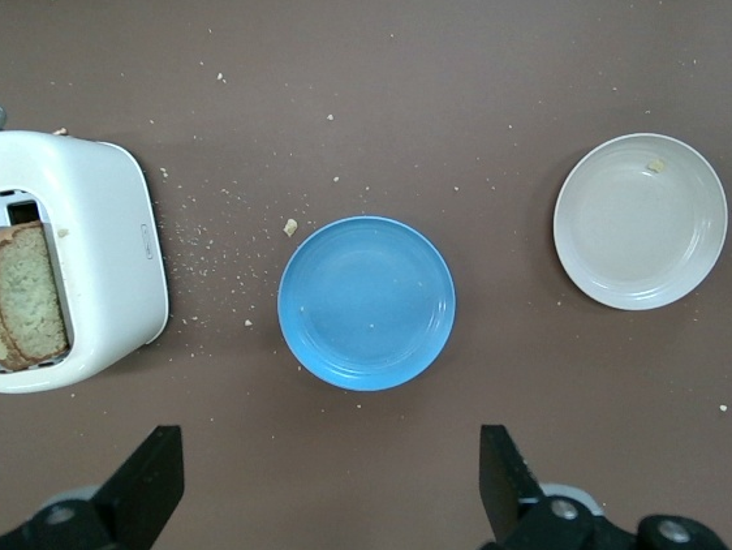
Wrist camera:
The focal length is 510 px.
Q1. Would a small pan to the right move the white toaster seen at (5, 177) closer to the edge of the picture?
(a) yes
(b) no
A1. (a)

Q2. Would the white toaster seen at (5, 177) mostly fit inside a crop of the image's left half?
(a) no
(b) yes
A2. (b)

